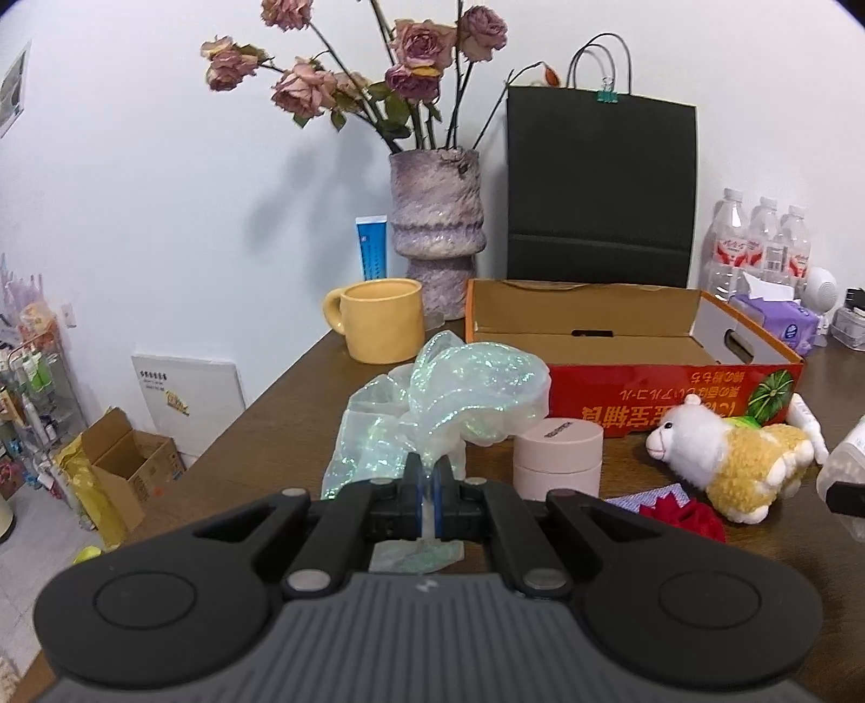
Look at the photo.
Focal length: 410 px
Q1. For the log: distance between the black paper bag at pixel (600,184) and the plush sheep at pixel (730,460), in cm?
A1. approx. 37.5 cm

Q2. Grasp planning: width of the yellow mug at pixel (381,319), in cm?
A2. approx. 9.4 cm

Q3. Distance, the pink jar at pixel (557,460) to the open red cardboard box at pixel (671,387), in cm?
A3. approx. 14.5 cm

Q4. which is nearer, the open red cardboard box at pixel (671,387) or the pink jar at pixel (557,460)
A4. the pink jar

